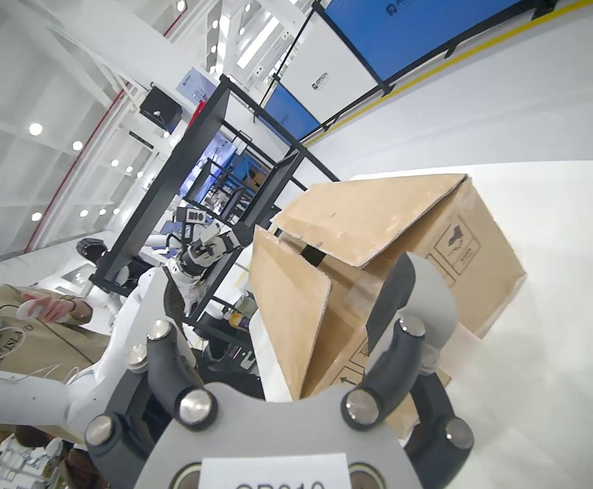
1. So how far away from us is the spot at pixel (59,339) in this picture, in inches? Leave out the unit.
22.9
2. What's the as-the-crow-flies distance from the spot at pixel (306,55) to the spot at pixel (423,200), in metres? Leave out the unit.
3.253
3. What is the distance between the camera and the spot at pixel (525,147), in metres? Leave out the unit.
0.888
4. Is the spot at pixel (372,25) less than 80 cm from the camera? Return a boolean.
false
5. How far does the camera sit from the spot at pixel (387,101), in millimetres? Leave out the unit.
2325
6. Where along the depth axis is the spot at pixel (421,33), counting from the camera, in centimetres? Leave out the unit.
175.6
